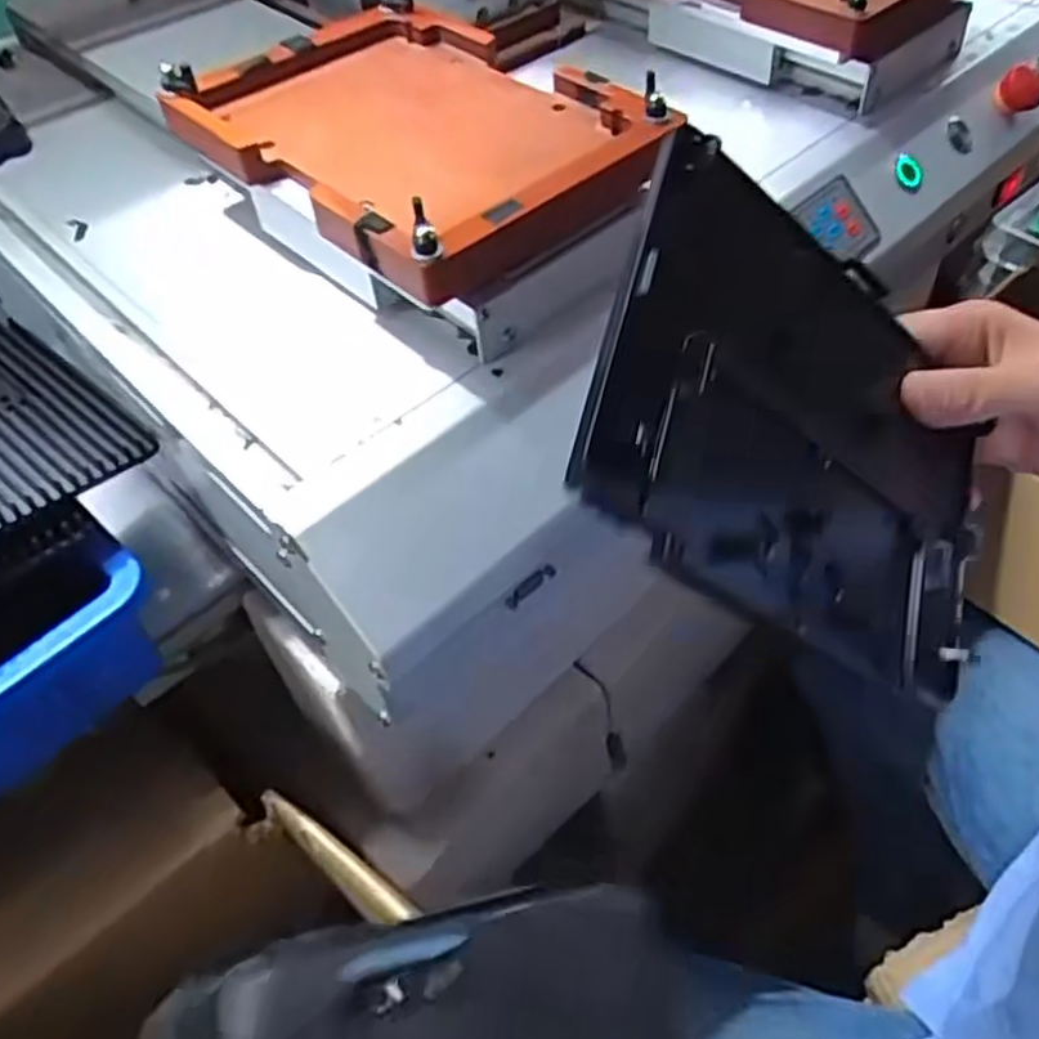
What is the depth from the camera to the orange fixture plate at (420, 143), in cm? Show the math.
Edge pixels: (161, 76), (537, 263)
Real size across the line of sight ≈ 20.9 cm
Size in pixels = √((537 - 161)² + (263 - 76)²) = 420 px
Focal length ≈ 900 px
Distance = focal length · real size / size in pixels = 900 · 20.9 / 420 = 44.8 cm
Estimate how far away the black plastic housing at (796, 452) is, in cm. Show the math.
Edge pixels: (685, 126), (936, 707)
Real size across the line of sight ≈ 21.0 cm
Size in pixels = √((936 - 685)² + (707 - 126)²) = 633 px
Distance = focal length · real size / size in pixels = 900 · 21.0 / 633 = 29.9 cm
